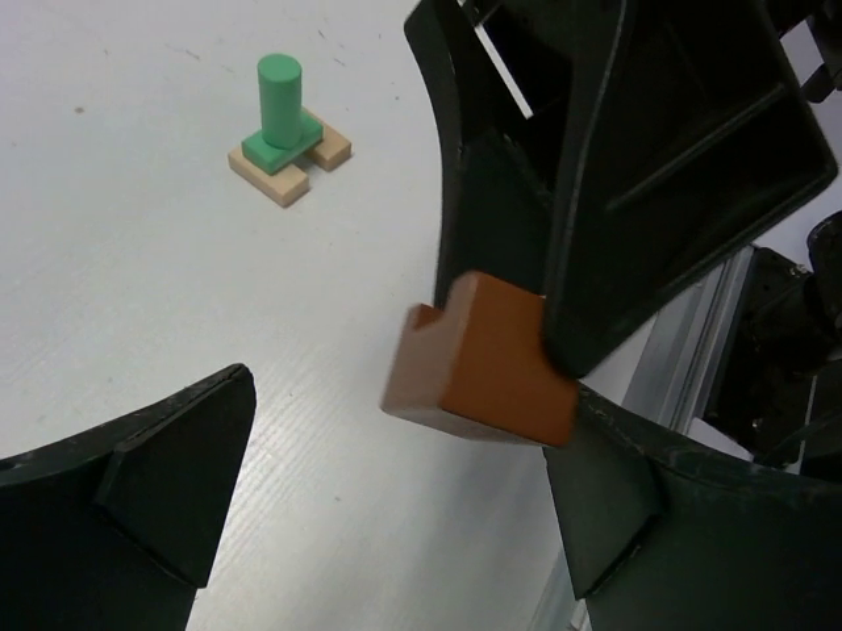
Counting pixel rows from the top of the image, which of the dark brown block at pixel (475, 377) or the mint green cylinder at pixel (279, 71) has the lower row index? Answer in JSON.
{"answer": "the mint green cylinder"}
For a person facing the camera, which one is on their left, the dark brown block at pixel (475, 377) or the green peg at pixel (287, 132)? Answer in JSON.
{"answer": "the dark brown block"}
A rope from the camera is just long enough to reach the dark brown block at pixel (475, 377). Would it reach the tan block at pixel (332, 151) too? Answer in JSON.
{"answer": "no"}
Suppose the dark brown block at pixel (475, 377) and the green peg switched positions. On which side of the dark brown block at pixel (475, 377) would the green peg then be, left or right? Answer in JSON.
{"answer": "right"}
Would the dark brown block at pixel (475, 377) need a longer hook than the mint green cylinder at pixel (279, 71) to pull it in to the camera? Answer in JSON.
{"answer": "no"}
